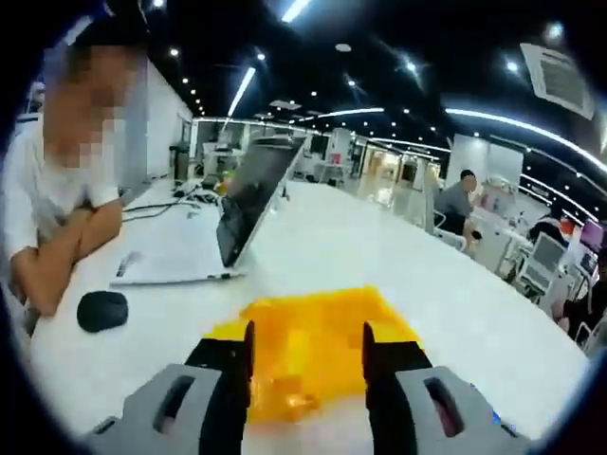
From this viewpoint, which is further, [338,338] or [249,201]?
[249,201]

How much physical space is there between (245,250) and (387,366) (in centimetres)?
27.2

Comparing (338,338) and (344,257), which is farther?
(344,257)

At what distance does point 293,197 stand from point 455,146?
4.819 m

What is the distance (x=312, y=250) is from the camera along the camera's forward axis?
46.6 cm

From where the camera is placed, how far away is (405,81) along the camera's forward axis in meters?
2.335

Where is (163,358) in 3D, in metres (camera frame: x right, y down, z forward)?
(-0.164, 0.147, 0.146)

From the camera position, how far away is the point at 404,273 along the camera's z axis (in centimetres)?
42.3

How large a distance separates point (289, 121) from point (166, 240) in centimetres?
543.7

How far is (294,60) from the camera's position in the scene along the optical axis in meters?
2.493

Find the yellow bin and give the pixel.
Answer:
(317, 346)

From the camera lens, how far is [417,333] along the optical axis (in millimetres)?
252

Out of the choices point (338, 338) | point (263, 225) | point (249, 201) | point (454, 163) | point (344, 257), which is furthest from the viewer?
point (454, 163)

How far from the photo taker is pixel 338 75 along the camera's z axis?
2.825 m

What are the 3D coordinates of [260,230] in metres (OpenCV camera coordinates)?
(-0.124, 0.003, 0.517)

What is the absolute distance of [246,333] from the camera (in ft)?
0.278

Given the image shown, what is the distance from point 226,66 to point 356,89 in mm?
2609

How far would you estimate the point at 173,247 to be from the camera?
0.344 m
